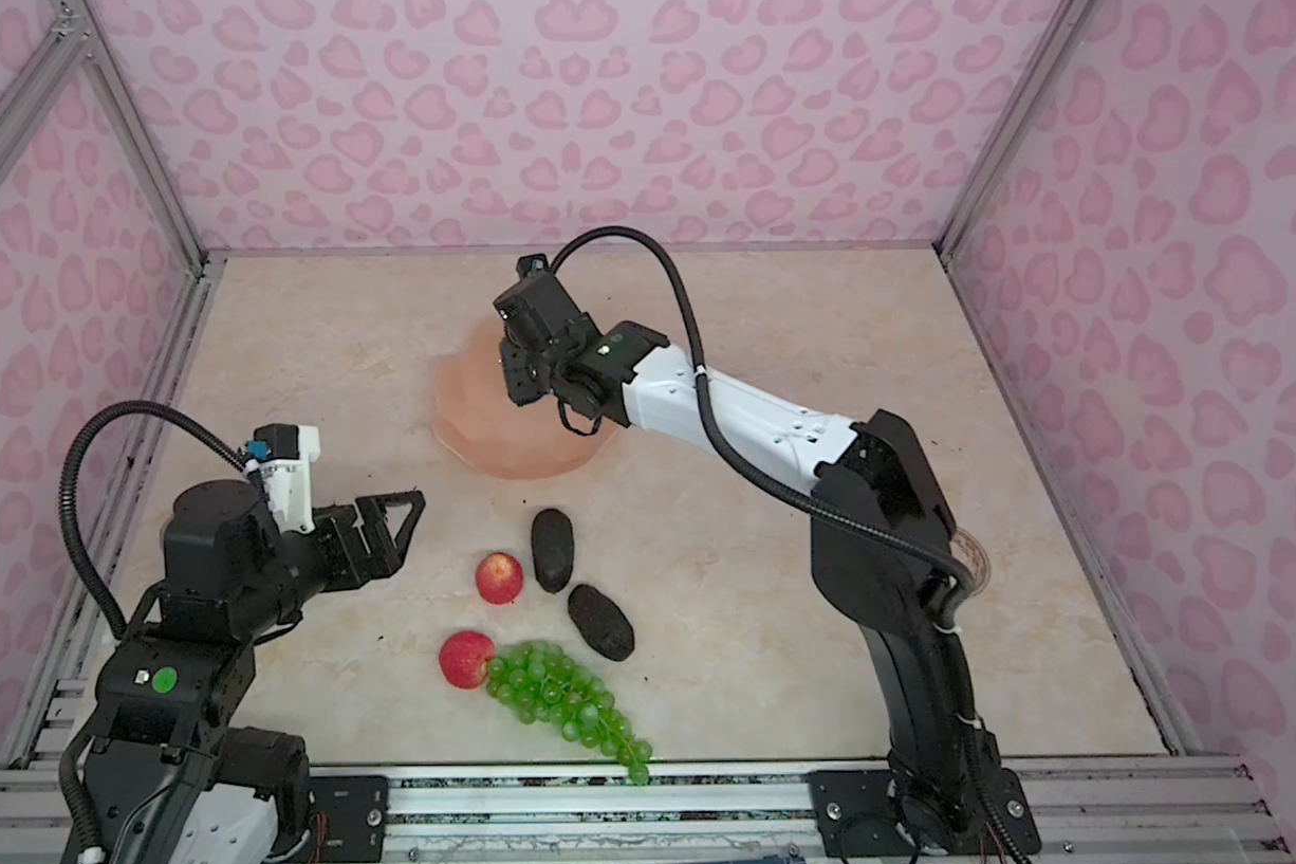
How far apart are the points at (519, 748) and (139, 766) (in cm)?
41.7
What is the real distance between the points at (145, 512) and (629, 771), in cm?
63.6
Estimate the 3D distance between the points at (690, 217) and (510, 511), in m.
0.549
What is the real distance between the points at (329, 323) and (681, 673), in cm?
66.4
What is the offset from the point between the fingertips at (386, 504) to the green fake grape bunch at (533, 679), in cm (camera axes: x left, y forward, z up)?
-13.8, 5.2, -18.7
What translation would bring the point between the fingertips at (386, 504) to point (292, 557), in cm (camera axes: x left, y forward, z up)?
5.3, -11.8, -1.4
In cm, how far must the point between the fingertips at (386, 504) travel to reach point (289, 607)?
14.9
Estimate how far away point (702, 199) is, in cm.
120.3
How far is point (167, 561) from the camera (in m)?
0.535
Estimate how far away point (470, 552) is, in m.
0.924
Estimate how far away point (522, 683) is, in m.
0.790
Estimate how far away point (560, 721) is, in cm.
77.0
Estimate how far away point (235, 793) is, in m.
0.631
